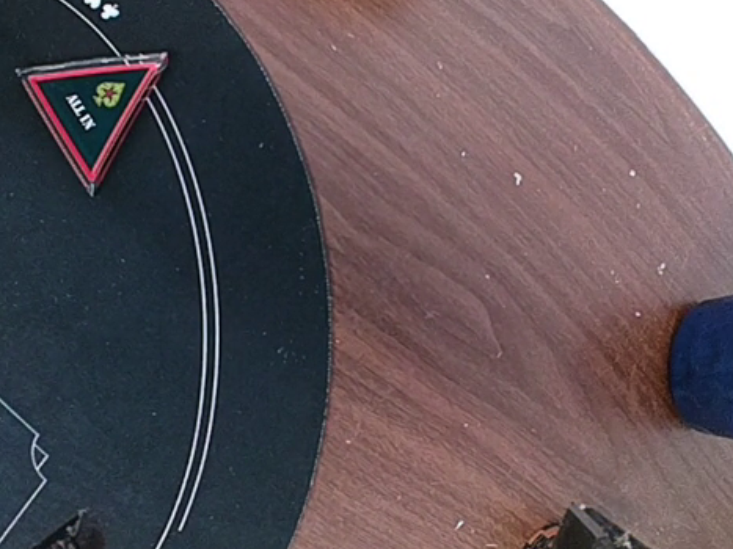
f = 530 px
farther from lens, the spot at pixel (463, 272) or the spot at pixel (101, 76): the spot at pixel (463, 272)
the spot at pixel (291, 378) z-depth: 0.215 m
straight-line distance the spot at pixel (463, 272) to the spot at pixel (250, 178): 0.106 m
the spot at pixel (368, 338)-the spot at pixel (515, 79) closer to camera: the spot at pixel (368, 338)
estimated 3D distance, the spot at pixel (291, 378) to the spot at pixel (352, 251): 0.060 m
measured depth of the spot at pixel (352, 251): 0.231 m
